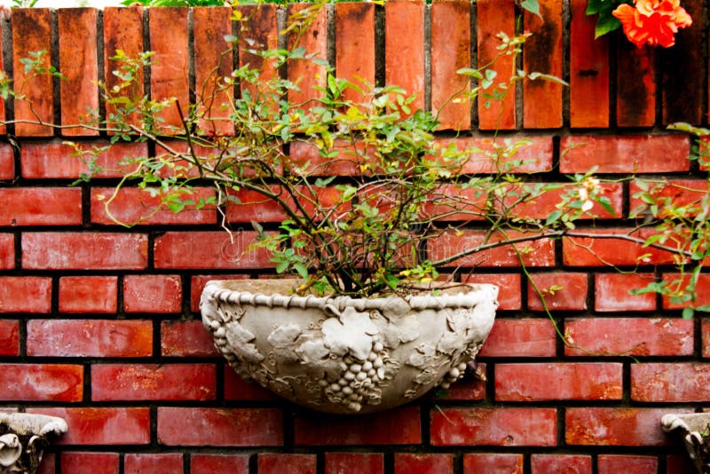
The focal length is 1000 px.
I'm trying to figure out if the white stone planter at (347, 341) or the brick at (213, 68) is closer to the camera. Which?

the white stone planter

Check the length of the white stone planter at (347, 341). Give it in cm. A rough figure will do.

about 38cm

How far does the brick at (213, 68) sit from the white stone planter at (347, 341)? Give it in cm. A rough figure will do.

about 52cm

